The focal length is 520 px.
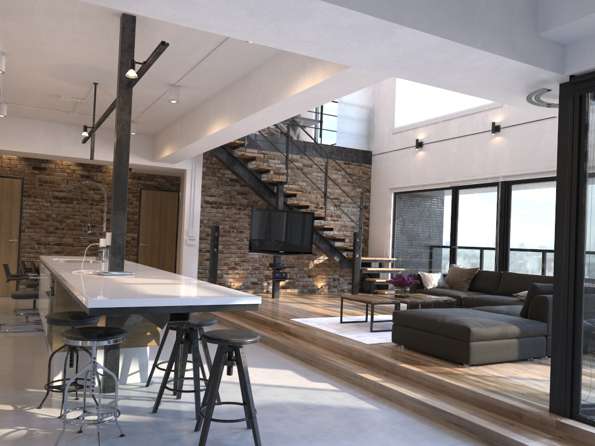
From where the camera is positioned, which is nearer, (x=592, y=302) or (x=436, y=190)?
(x=592, y=302)

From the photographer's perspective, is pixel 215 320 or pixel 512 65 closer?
pixel 512 65

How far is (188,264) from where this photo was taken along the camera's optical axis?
8.92m

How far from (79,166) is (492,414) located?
8.62m

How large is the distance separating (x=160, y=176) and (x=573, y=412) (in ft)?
29.0

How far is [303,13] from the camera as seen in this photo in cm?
239

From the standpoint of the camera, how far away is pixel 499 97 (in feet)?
11.7

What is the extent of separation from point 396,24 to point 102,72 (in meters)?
3.90

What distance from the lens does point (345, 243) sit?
10.5 metres

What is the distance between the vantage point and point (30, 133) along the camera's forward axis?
7.73 meters

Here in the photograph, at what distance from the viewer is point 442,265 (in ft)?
29.5

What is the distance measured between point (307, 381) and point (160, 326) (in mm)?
2177

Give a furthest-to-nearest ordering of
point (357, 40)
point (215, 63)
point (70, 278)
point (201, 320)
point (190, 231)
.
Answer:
1. point (190, 231)
2. point (215, 63)
3. point (201, 320)
4. point (70, 278)
5. point (357, 40)

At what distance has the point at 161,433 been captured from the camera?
3.11 meters

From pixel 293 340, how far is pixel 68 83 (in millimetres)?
3832

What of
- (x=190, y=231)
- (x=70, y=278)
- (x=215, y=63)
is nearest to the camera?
(x=70, y=278)

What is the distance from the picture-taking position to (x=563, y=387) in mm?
3117

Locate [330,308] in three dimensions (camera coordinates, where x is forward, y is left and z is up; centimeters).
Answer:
(784, -51, -117)

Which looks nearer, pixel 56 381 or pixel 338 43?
pixel 338 43

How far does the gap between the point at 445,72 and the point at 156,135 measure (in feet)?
20.7

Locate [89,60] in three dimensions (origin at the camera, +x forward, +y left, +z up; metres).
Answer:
(4.99, 2.02, 1.66)

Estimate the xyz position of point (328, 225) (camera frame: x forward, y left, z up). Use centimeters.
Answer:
(1029, -61, 12)

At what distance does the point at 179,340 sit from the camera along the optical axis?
3.54 m
